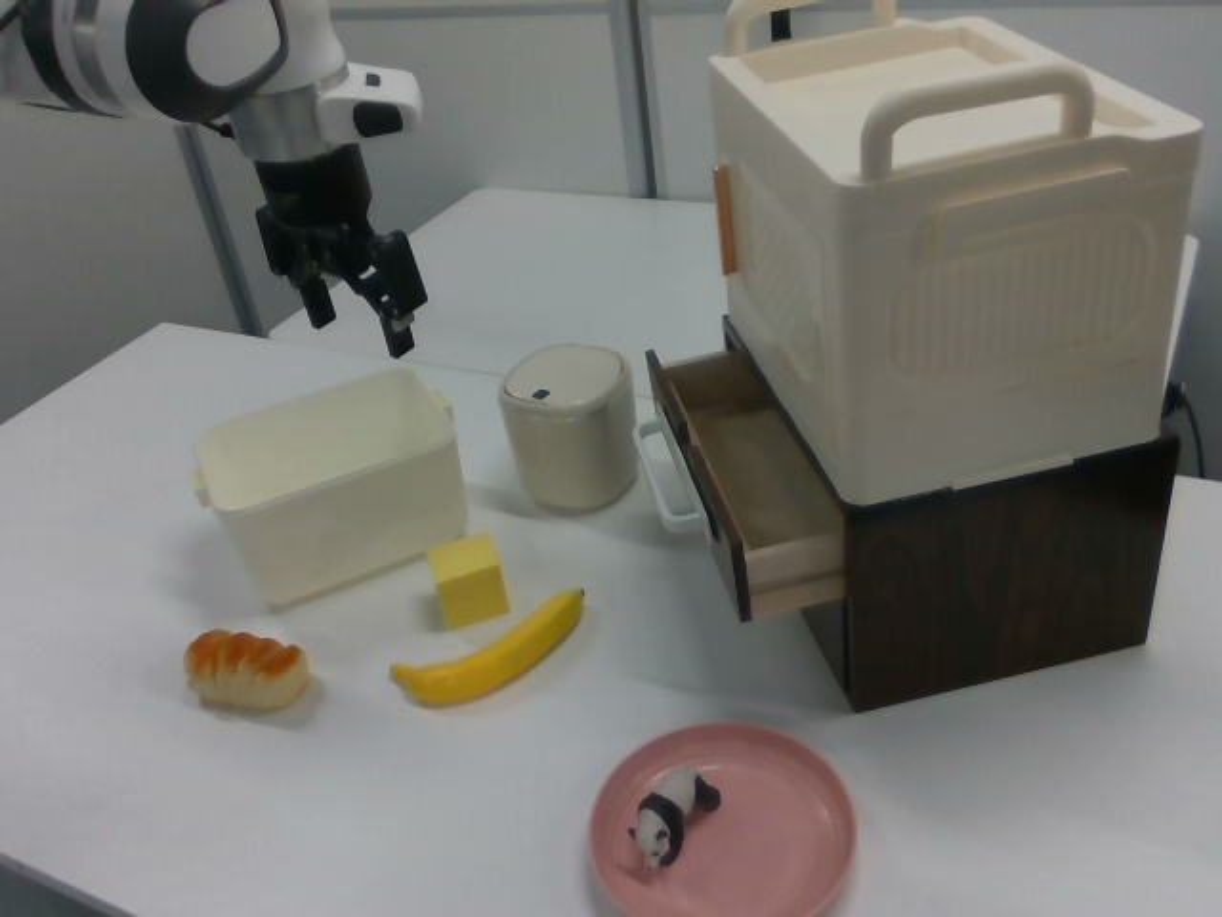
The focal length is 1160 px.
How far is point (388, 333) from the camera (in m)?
0.883
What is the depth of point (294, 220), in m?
0.826
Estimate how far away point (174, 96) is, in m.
0.677
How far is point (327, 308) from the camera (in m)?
0.947
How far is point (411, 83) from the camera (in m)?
0.814
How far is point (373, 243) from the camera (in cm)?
83.8
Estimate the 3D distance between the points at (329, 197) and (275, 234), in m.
0.101
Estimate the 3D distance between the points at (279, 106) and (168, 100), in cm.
9.8
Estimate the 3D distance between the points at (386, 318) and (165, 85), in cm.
24.5
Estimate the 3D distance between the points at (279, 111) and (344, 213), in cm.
8.7
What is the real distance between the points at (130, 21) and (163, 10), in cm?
1.9
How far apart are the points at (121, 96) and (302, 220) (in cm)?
16.3
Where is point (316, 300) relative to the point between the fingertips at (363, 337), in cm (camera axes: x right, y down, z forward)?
-4.0, -3.0, 0.6
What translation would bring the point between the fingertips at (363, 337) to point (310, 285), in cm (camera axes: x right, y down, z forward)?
-4.2, -4.1, -0.2
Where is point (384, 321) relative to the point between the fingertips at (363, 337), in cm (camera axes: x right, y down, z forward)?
2.7, -0.6, -5.3
